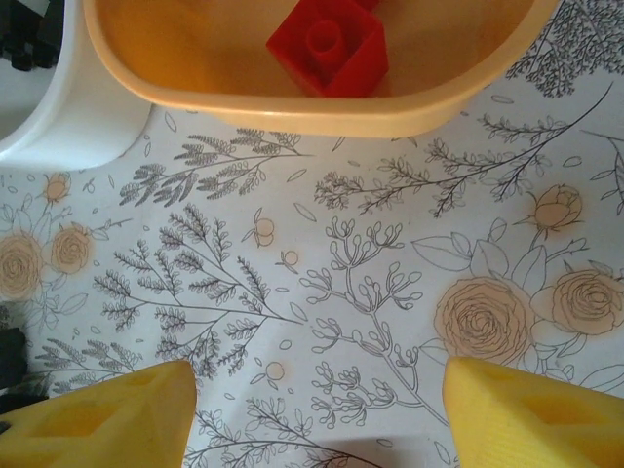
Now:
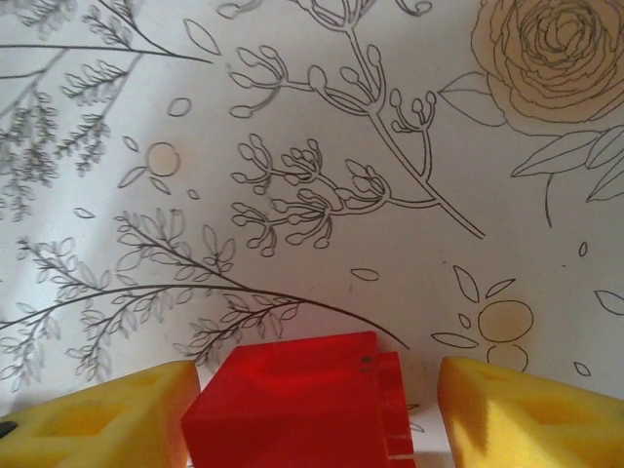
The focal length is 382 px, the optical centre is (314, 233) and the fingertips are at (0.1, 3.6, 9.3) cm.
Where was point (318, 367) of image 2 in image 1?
out of view
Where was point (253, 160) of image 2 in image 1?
[323, 375]
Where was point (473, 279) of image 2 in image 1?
[446, 450]
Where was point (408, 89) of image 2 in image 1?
[403, 344]
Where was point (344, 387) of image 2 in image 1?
out of view
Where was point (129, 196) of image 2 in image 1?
[255, 389]
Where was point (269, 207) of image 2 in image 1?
[331, 400]
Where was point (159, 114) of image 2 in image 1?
[275, 347]
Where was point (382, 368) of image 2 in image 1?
out of view
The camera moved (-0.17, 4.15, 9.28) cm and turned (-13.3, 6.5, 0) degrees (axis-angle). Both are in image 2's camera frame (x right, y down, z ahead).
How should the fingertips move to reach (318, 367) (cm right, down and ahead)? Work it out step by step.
Same point in image 1: out of view, so can't triangulate
Depth: about 8.4 cm
Right of the camera = (x - centre x) * depth / focal length = (318 - 314) * 8.4 / 382 = 0.1 cm
Down from the camera = (y - centre y) * depth / focal length = (367 - 233) * 8.4 / 382 = 2.9 cm
Offset = (right, down, depth) - fingertips = (0.1, 2.9, 8.4) - (0.1, 3.6, 9.3) = (0.0, -0.7, -0.9) cm
Would the fingertips close on that exact spot? yes
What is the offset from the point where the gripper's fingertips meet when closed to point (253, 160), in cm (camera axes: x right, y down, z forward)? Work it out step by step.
Same point in image 1: (323, 375)
Lens distortion: small
Without the rotation = (323, 375) rotated by (13.3, -6.5, 0) degrees = (280, 281)
Disparity in y = 281 - 160 = 121 px
Pixels from centre = 281 - 233 = 48 px
Depth = (focal length * move down - pixels from centre * move ahead) / disparity = (382 * 4.15 - 48 * 9.28) / 121 = (1585.3 - 445.44) / 121 = 1139.86 / 121 = 9.4 cm
Right of the camera = (x - centre x) * depth / focal length = (253 - 314) * 9.4 / 382 = -1.5 cm
Down from the camera = (y - centre y) * depth / focal length = (160 - 233) * 9.4 / 382 = -1.8 cm
Offset = (right, down, depth) - fingertips = (-1.5, -1.8, 9.4) - (0.1, 3.6, 9.3) = (-1.6, -5.4, 0.1) cm
Would the fingertips close on that exact spot? no
